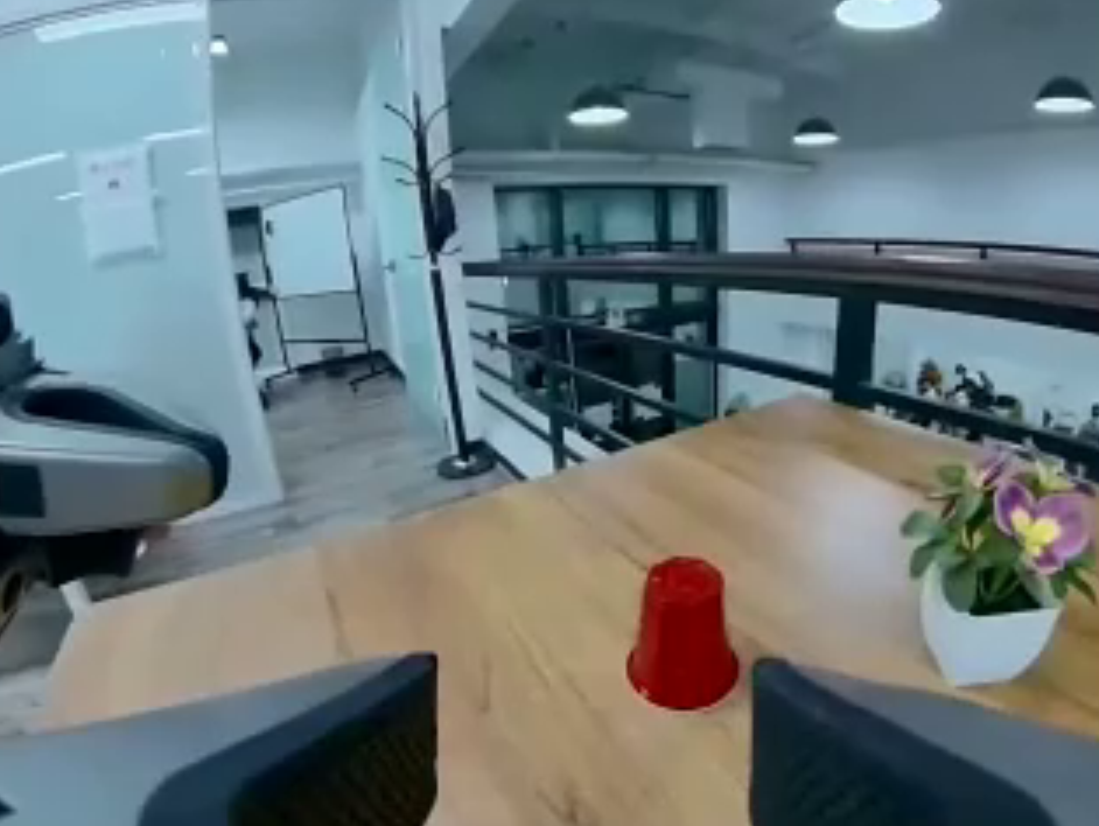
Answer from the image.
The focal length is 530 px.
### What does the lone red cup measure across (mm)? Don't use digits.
fifty-four millimetres

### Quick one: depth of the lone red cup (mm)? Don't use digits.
two hundred eighty-eight millimetres

